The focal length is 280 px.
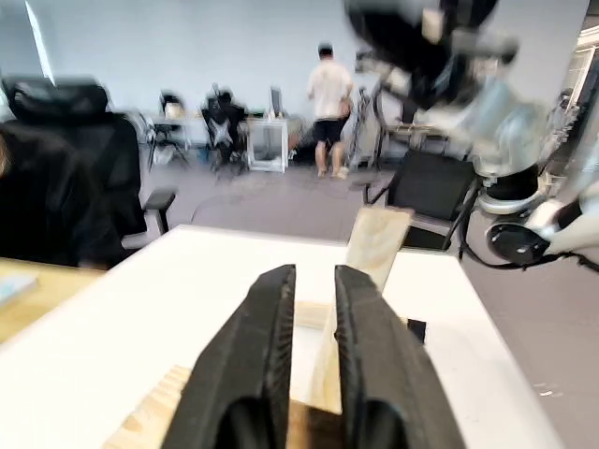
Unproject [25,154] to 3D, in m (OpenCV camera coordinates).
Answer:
(-0.797, -0.260, 0.790)

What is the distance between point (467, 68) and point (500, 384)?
1.150ft

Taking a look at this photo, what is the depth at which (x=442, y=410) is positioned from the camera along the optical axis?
5.1cm

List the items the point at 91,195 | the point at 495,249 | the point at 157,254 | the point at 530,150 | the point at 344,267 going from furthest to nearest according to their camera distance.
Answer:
the point at 91,195, the point at 157,254, the point at 495,249, the point at 530,150, the point at 344,267

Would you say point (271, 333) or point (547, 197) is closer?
point (271, 333)

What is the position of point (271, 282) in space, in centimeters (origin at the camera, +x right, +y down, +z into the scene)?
(-1.1, 1.0, 8.2)

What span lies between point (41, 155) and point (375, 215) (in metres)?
1.044

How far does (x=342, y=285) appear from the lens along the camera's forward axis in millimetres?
80

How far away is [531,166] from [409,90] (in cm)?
17.9

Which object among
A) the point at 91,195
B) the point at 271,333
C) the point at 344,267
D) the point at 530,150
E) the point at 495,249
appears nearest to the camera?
the point at 271,333

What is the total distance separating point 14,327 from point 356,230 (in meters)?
0.579

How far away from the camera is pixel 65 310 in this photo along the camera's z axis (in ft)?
1.523

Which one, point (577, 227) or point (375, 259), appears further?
point (577, 227)

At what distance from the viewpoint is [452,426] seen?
49 mm

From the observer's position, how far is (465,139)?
0.262 metres

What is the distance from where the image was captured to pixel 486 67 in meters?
0.209

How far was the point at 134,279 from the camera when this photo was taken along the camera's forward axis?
543 millimetres

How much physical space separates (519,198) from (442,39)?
22.5cm

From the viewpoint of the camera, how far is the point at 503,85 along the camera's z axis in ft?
0.746

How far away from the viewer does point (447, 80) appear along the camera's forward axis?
0.200 metres

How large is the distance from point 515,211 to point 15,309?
2.572 ft

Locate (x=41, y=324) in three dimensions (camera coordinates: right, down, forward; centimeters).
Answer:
(-41.4, 11.9, 43.5)

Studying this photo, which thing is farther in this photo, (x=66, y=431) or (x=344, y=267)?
(x=66, y=431)
